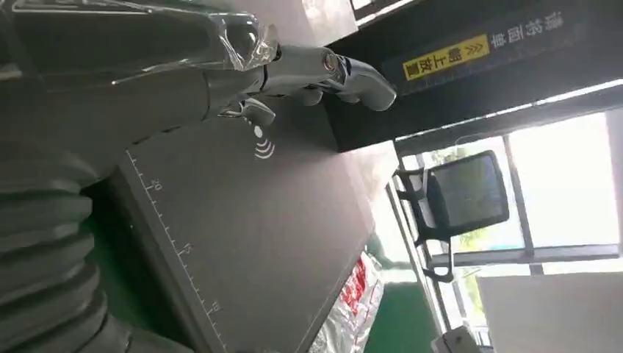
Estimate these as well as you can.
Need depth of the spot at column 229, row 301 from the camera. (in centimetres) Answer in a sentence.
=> The range from the camera to the spot at column 229, row 301 is 26.5 centimetres.
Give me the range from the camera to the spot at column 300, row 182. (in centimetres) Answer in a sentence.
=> The distance between the lens and the spot at column 300, row 182 is 39.2 centimetres.
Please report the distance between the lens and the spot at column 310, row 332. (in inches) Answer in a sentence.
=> In this image, the depth of the spot at column 310, row 332 is roughly 13.8 inches.
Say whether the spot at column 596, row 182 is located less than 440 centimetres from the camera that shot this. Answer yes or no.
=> yes
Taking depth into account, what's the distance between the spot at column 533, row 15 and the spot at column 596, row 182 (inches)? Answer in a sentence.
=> The distance of the spot at column 533, row 15 from the spot at column 596, row 182 is about 79.7 inches.
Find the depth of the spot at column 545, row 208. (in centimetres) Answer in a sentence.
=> The depth of the spot at column 545, row 208 is 194.6 centimetres.
